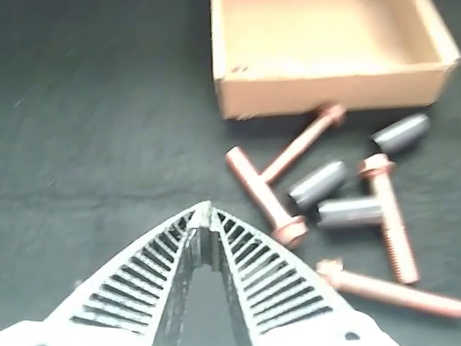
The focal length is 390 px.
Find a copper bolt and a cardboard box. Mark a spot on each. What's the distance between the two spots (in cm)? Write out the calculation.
Copper bolt: pixel (348, 282), depth ≈ 20.5 cm
Cardboard box: pixel (315, 26), depth ≈ 32.6 cm
Gap across the image ≈ 17.1 cm
Depth gap = 32.6 - 20.5 = 12.1 cm
Distance = √(gap across the image² + depth gap²) = √(17.1² + 12.1²) = 20.9 cm
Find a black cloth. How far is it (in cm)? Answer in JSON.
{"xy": [100, 136], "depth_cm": 26.8}
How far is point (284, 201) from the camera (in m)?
0.24
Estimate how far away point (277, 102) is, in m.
0.26
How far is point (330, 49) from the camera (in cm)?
31.0
